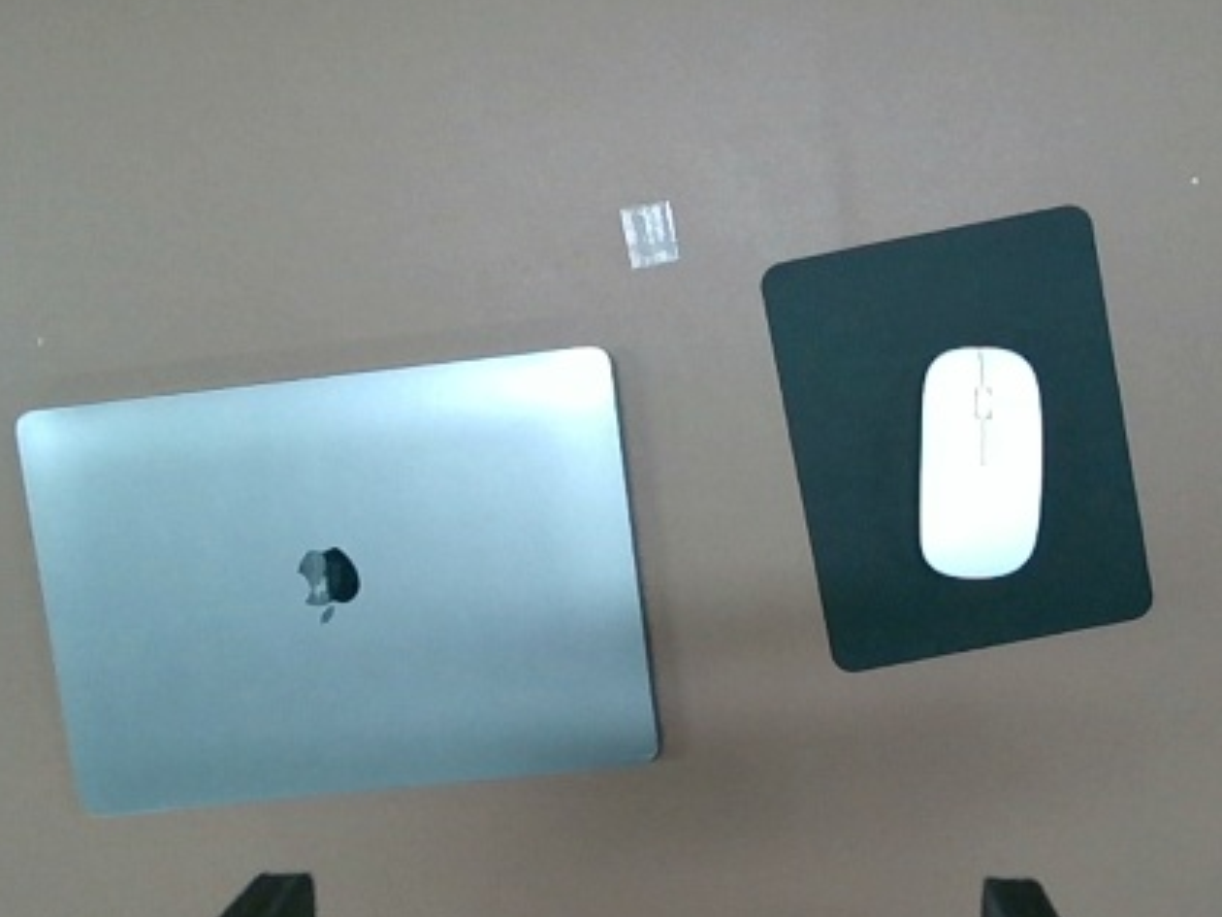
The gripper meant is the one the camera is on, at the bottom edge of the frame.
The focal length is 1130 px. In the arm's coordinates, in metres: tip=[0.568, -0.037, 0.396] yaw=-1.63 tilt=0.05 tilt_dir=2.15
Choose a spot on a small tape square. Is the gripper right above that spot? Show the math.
Small tape square: at (653, 237)
Spot straight below the gripper: (737, 505)
Error right in the picture ≈ -0.040 m
Error up in the picture ≈ 0.133 m
Picture right, in the arm's axes = (cos(yaw), sin(yaw)) = (cos(-1.63), sin(-1.63)) = (-0.059, -0.998)
Picture up, in the arm's axes = (-sin(yaw), cos(yaw)) = (0.998, -0.059)
Move = error right × picture right + error up × picture up = -0.040 × (-0.059, -0.998) + 0.133 × (0.998, -0.059) = (0.135, 0.032) m
Target = tip + move = (0.568, -0.037) + (0.135, 0.032) = (0.703, -0.005) m
Length of the move = √(0.135² + 0.032²) = 0.139 m
Lined up (within 0.02 m)? 0.139 ≥ 0.02, so no
